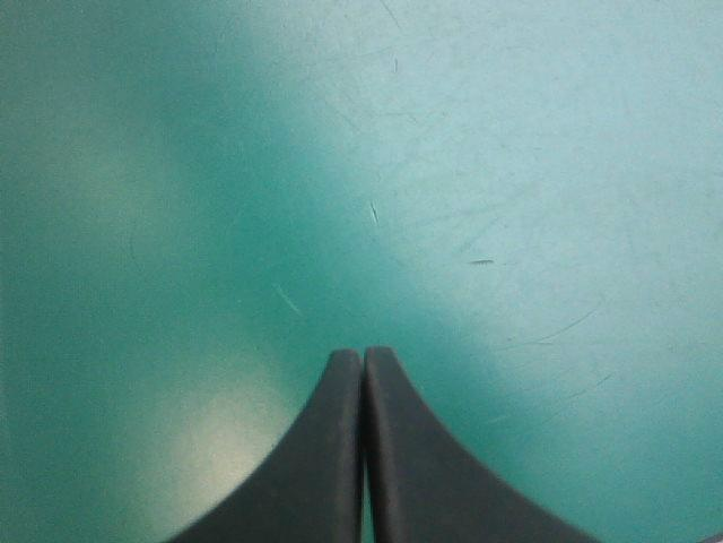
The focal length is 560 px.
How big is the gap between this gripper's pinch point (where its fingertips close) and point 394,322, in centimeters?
11.6

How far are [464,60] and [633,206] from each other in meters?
0.095

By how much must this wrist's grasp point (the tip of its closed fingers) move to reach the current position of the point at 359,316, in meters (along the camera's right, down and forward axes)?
(0.000, -0.001, 0.118)

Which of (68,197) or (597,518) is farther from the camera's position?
(68,197)

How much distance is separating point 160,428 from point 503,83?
0.211 meters

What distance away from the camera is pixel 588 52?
0.241 metres

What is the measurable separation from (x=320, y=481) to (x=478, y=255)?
6.85 inches

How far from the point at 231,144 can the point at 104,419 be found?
0.135 m

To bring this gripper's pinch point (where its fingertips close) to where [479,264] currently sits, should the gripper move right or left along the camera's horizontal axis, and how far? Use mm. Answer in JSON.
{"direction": "right", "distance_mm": 50}

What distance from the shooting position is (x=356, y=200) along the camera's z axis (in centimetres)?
24.7

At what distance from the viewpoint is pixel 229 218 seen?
0.839ft

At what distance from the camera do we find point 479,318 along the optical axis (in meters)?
0.229

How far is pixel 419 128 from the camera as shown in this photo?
9.76 inches

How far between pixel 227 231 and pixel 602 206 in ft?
0.529

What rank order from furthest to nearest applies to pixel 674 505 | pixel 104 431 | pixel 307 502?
pixel 104 431, pixel 674 505, pixel 307 502

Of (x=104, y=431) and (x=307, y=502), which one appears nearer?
(x=307, y=502)

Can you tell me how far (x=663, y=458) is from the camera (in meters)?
0.210

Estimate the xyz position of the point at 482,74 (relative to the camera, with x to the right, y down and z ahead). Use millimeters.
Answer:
(55, -75, 247)

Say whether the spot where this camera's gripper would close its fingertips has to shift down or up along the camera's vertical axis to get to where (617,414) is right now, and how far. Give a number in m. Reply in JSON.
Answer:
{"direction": "down", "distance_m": 0.034}

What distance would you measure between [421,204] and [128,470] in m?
0.171

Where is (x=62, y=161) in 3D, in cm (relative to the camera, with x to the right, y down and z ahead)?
(-14.4, -4.0, 27.7)

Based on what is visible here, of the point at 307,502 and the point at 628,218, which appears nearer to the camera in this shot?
the point at 307,502

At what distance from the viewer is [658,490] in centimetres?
20.8

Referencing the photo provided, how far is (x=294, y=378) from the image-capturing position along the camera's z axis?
0.238 meters

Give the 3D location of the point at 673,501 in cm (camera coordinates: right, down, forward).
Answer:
(11.6, 9.5, 20.7)

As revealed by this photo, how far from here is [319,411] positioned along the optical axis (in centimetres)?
9.0

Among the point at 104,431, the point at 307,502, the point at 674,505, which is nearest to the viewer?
the point at 307,502
